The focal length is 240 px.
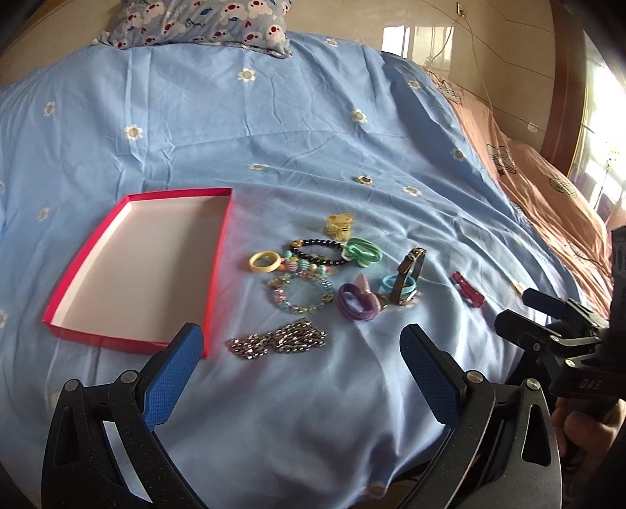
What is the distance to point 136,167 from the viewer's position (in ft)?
1.43

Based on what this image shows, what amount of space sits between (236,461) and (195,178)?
18.56 inches

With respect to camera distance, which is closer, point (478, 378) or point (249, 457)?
point (478, 378)

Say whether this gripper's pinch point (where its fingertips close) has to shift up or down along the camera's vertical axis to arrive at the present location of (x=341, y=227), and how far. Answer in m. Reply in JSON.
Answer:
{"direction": "up", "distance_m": 0.078}

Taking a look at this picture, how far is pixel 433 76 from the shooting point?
66.9 centimetres

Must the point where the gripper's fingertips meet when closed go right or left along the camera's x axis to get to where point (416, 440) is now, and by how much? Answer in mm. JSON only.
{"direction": "right", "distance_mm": 88}

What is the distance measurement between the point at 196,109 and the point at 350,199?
0.44m

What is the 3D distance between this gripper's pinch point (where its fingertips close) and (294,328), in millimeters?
94

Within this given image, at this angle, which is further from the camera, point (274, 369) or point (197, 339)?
point (274, 369)

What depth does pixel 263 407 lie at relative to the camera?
0.518 ft

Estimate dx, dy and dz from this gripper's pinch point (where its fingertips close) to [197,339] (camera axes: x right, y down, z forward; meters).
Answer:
(-0.049, 0.002, -0.031)

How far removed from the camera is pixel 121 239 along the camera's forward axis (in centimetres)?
29.9

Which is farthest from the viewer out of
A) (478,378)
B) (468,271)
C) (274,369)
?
(468,271)

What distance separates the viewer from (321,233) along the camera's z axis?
1.128 feet

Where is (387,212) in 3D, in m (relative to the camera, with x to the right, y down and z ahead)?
(0.142, -0.077, 0.382)

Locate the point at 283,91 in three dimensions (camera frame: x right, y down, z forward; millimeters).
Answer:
(-51, -445, 532)

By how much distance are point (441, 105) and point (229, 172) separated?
28.08 inches

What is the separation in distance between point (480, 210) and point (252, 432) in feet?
2.17

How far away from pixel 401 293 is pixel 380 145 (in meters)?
0.51

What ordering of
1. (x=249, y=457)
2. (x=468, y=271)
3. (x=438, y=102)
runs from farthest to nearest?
1. (x=438, y=102)
2. (x=468, y=271)
3. (x=249, y=457)

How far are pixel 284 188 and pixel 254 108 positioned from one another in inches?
11.85

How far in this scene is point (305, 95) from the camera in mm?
547

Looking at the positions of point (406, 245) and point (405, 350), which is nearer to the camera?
point (405, 350)

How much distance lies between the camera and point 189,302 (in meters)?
0.23

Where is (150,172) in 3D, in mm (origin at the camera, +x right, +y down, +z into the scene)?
(-354, -201, 453)

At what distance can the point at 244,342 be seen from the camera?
206mm

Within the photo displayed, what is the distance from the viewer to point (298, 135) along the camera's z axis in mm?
551
